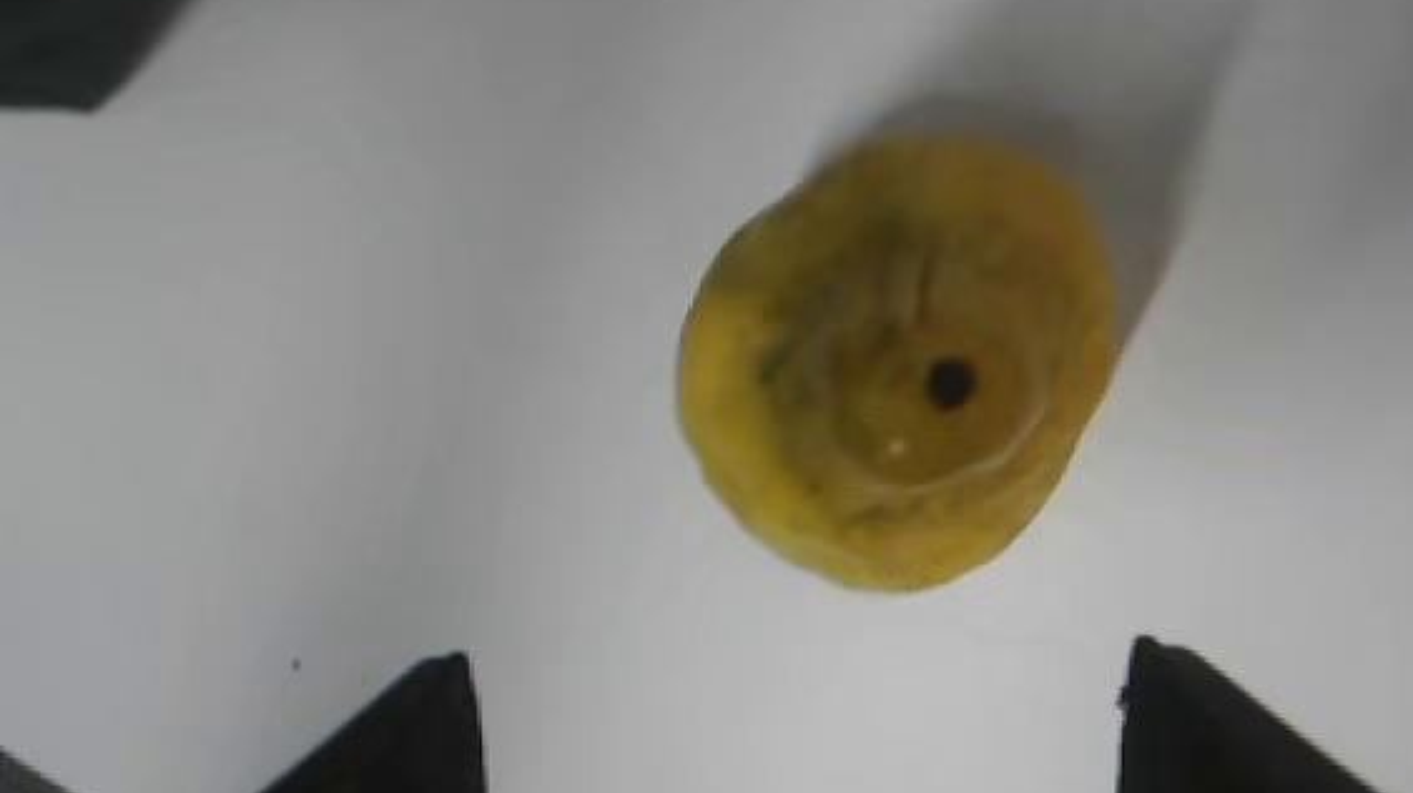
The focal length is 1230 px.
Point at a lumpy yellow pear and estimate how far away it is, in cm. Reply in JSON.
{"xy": [899, 337], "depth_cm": 16.5}
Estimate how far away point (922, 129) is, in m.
0.218
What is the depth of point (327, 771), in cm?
9.3
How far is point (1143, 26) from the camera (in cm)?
20.5
